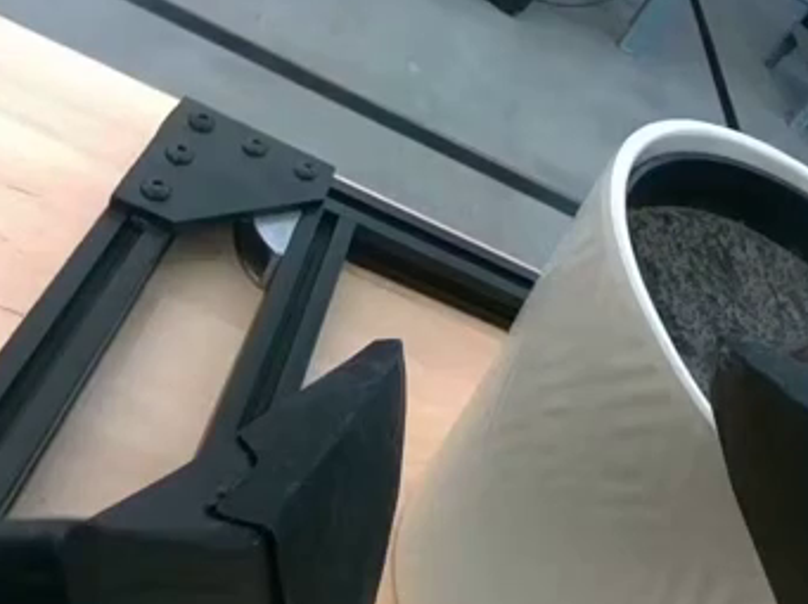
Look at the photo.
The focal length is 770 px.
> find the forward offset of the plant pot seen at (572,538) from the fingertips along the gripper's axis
roughly 2.1 centimeters
